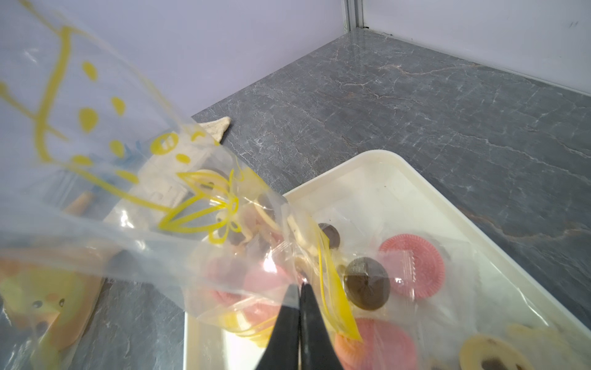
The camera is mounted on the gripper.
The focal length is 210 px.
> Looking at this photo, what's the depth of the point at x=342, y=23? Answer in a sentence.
The point at x=342, y=23 is at a depth of 51.3 centimeters.
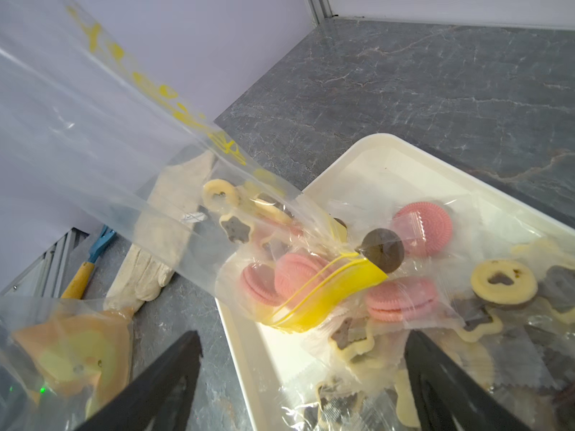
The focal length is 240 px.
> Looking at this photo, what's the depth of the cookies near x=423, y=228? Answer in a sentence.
The cookies near x=423, y=228 is at a depth of 18.3 centimeters.
